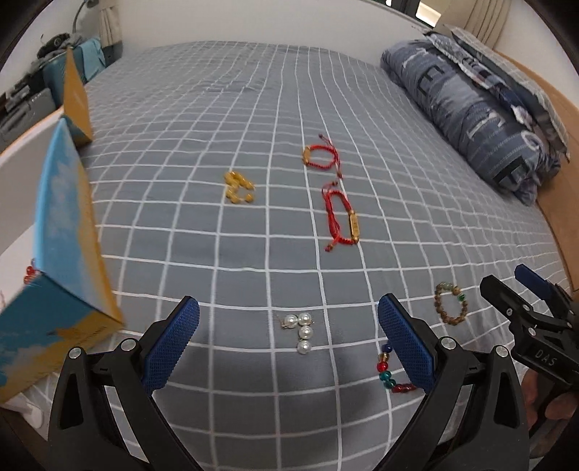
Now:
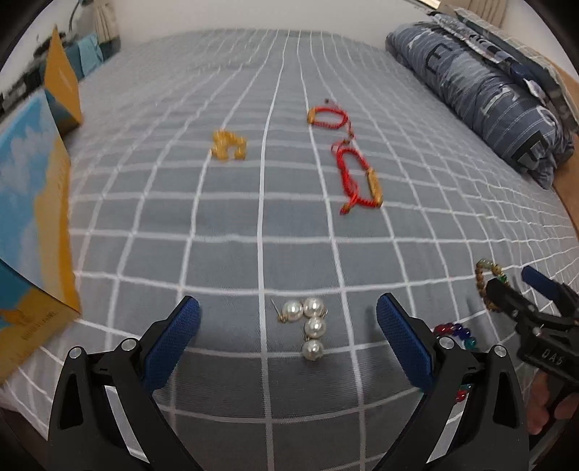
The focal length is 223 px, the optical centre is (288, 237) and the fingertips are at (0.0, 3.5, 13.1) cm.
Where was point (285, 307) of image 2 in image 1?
[286, 319]
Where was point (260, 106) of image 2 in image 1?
[262, 141]
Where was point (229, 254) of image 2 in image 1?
[246, 280]
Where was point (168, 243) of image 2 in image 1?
[198, 270]
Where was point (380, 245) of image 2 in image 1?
[355, 273]
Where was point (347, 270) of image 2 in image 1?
[328, 292]
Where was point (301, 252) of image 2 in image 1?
[297, 279]
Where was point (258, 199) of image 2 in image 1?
[265, 237]
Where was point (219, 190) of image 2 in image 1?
[234, 230]
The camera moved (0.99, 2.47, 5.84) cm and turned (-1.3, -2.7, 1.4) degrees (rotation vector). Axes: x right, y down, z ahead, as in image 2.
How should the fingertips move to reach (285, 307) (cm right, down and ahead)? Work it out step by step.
Match in image 1: (286, 319)
Lens distortion: small
With the camera's turn undone = (286, 319) rotated by (1.3, 2.7, -1.4) degrees = (298, 313)
Shift in x = 298 - 285 = 13 px
Pixels from centre = 298 - 288 = 10 px
Depth = (focal length * move right - pixels from centre * move ahead) / shift = (223 * 0.99 - 10 * 5.84) / 13 = (220.77 - 58.4) / 13 = 162.37 / 13 = 12.5 cm
Right of the camera: about -0.1 cm
Down from the camera: about 4.1 cm
From the fingertips = (right, down, depth) - fingertips = (-0.1, 4.1, 12.5) - (0.0, 3.5, 13.1) = (-0.1, 0.6, -0.6) cm
Would the fingertips close on that exact spot? yes
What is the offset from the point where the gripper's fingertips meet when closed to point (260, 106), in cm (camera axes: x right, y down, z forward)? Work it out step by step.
Match in image 1: (262, 141)
Lens distortion: too large to triangulate
Estimated depth: about 26.9 cm
Right of the camera: about -3.9 cm
Down from the camera: about -18.2 cm
From the fingertips = (right, down, depth) - fingertips = (-3.9, -18.2, 26.9) - (0.0, 3.5, 13.1) = (-3.9, -21.7, 13.8) cm
Would the fingertips close on that exact spot? no
